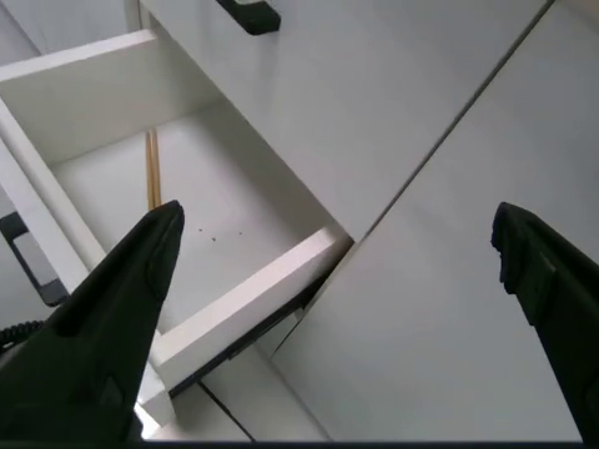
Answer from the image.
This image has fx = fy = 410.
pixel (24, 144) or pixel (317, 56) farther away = pixel (24, 144)
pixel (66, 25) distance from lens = 644 mm
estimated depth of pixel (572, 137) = 162 mm
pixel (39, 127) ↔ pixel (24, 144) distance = 106 mm
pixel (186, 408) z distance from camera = 513 mm
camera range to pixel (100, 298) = 83 mm
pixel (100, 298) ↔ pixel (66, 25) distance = 727 mm
